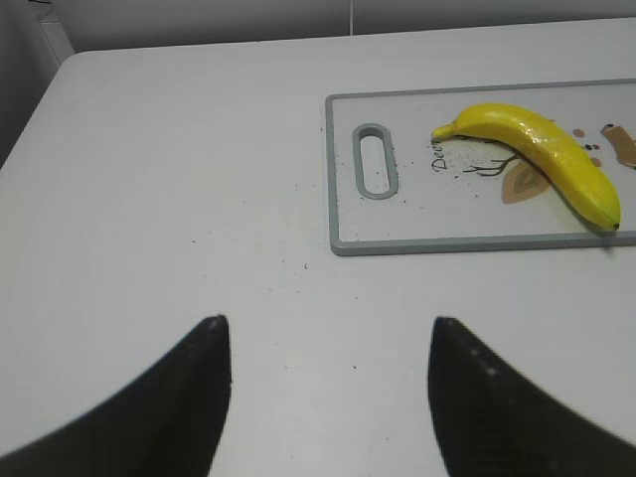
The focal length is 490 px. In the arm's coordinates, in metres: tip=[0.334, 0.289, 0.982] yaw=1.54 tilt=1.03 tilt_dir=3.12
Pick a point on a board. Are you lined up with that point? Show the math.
Board: at (397, 234)
Going straight down, the gripper lands: below the image
Error right in the image ≈ 0.062 m
Error up in the image ≈ 0.210 m
Image right, in the arm's axes = (cos(yaw), sin(yaw)) = (cos(1.54), sin(1.54)) = (0.031, 1.000)
Image up, in the arm's axes = (-sin(yaw), cos(yaw)) = (-1.000, 0.031)
Move = error right · image right + error up · image up = 0.062 · (0.031, 1.000) + 0.210 · (-1.000, 0.031) = (-0.208, 0.069) m
New position = tip + move = (0.334, 0.289) + (-0.208, 0.069) = (0.126, 0.358) m
Length of the move = √((-0.208)² + 0.069²) = 0.219 m
Lined up (within 0.02 m)? 0.219 ≥ 0.02, so no
